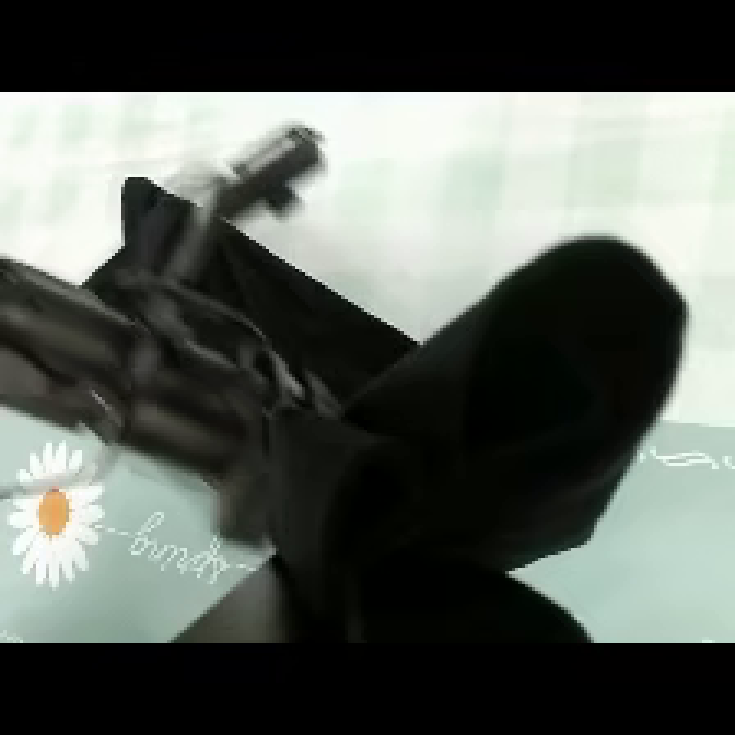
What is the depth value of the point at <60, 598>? Roughly 621 millimeters.
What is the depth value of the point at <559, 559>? Roughly 420 millimeters.
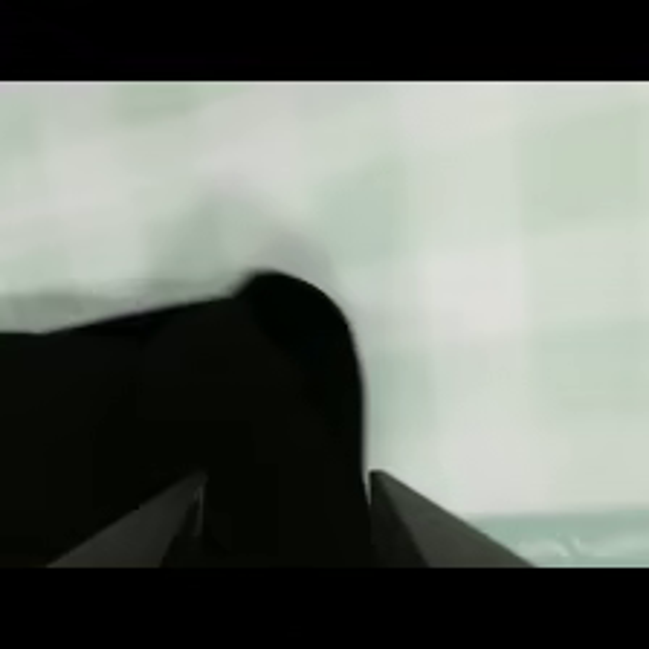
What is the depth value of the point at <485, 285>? Roughly 271 millimeters.
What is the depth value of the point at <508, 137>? Roughly 254 millimeters.
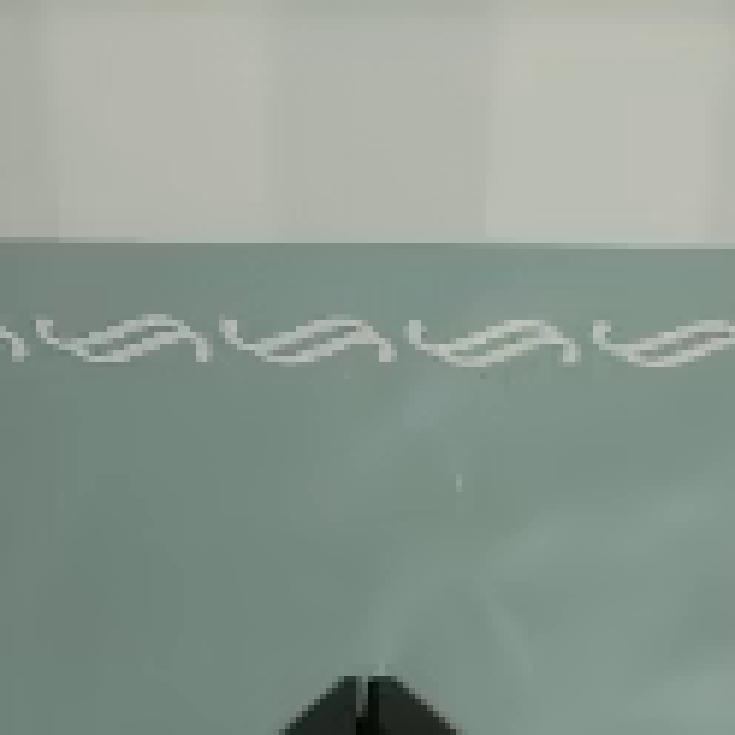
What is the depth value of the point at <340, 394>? Roughly 283 millimeters.
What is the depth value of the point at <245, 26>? Roughly 261 millimeters.
